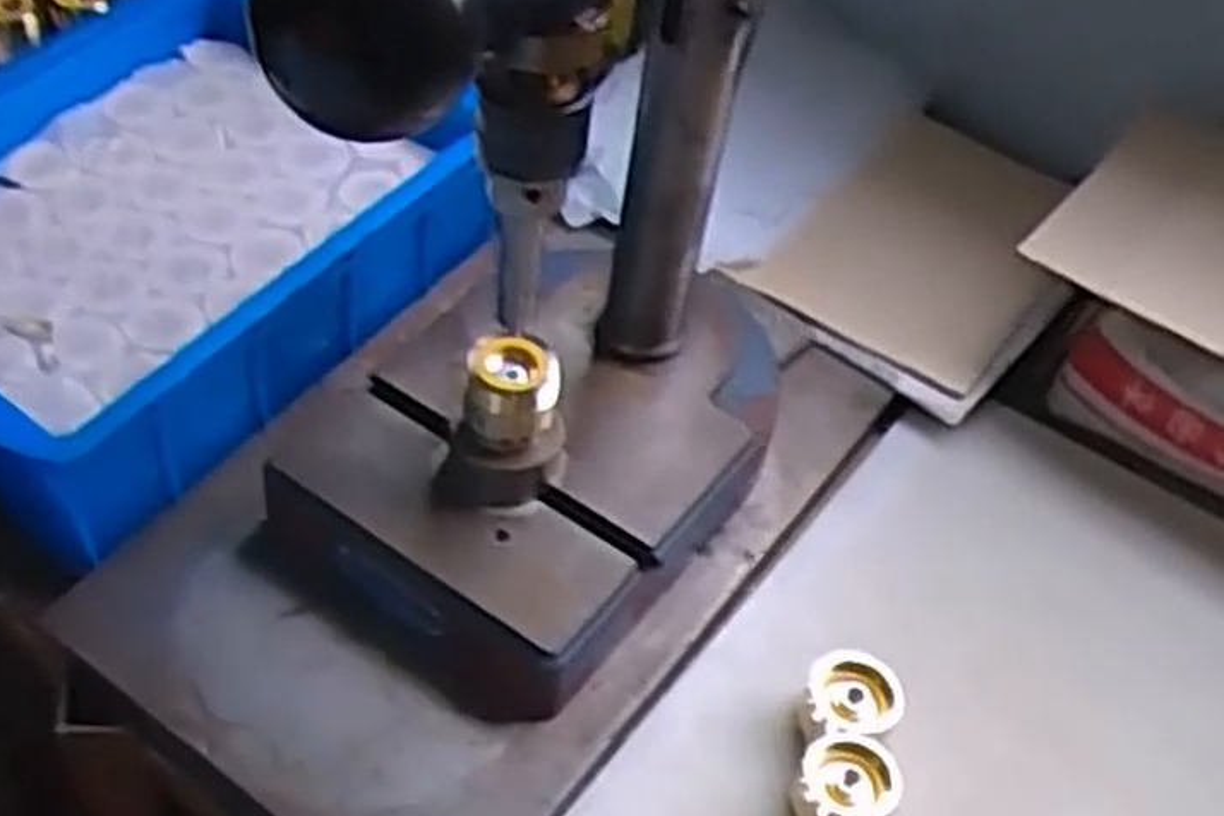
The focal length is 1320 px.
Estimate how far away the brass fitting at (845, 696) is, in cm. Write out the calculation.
Edge pixels: (799, 704), (905, 704)
Physical size ~ 4.9 cm
Apparent size = 905 - 799 = 106 px
Depth = focal length * physical size / apparent size = 1320 * 4.9 / 106 = 61.0 cm
